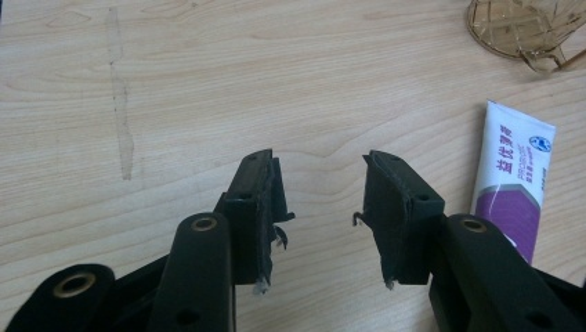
What distance is the point at <408, 209> from the camera at (cm)? Number only.
=> 7.5
What depth would a depth sensor at the camera report for the point at <528, 32> (cm)? Number only.
=> 20.9
In the actual world, the point at <96, 25> is how far from the point at <408, 209> (cm)? Number only.
=> 26.0
If you stretched a string from the point at <118, 237> straight to the point at <84, 36>, how long would it be (cm)? Number only.
=> 15.7
What's the camera depth reading for the point at <96, 25> (cm)? Number only.
=> 22.5
